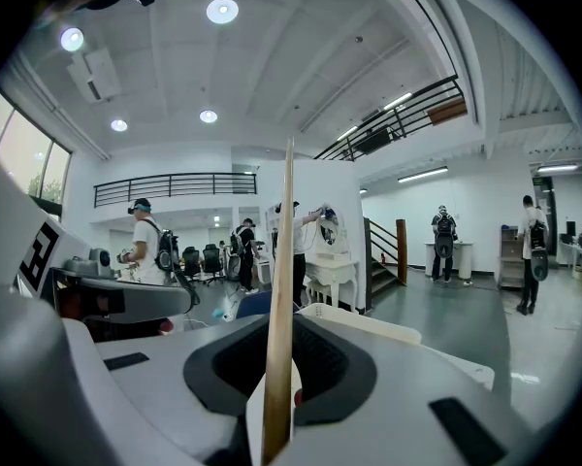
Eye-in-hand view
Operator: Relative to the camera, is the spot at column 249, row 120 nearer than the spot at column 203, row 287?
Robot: No.
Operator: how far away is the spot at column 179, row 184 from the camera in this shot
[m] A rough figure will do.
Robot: 3.8
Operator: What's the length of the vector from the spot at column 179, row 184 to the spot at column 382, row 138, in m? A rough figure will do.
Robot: 5.7
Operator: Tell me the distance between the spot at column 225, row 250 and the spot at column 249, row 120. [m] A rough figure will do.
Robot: 4.9
